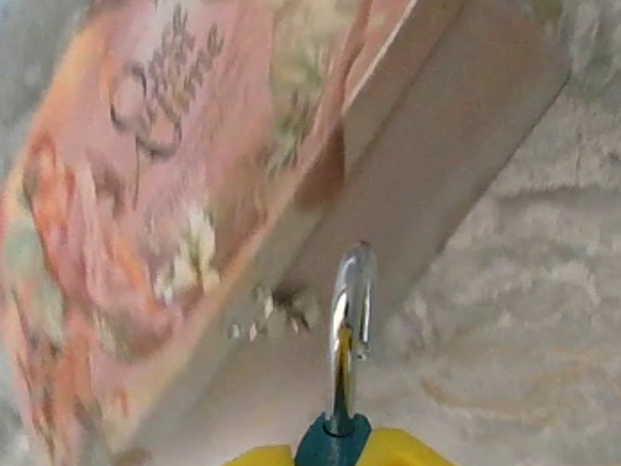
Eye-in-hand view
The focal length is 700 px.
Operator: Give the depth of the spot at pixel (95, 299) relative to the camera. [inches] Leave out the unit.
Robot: 10.7
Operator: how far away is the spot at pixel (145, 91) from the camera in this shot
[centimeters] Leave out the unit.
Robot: 27.0
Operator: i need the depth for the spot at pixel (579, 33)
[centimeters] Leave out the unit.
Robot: 23.8
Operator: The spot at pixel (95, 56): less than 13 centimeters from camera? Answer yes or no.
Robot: No.
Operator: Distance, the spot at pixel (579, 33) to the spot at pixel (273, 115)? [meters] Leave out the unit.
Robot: 0.112
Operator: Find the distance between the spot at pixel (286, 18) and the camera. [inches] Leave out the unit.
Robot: 8.5
